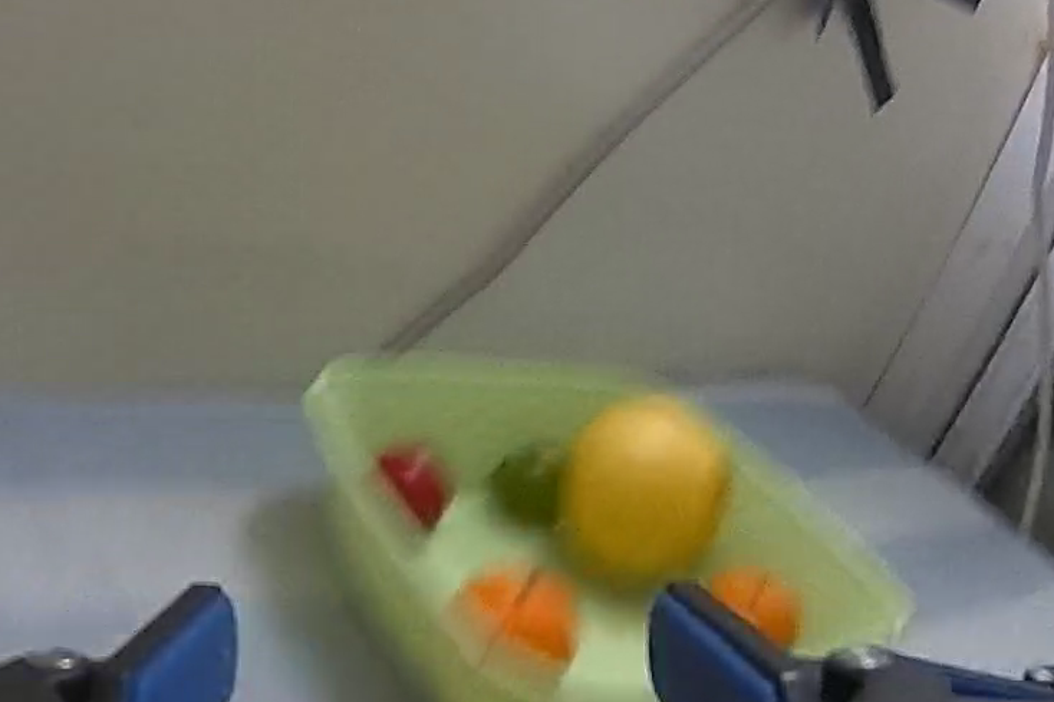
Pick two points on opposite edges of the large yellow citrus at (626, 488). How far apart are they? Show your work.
Real span ≈ 6.2 cm
Endpoints: (560, 480), (727, 502)
Span in the image = √((727 − 560)² + (502 − 480)²) = 168 px
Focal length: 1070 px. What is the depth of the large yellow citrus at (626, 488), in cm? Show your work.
Distance from the camera = focal length × real span / span in the image = 1070 × 6.2 / 168 = 39.5 cm
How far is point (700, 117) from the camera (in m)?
0.50
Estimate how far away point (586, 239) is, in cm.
51.1
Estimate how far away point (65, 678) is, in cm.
9.9
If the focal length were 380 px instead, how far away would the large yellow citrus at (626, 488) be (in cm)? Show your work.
Distance from the camera = focal length × real span / span in the image = 380 × 6.2 / 168 = 14.0 cm
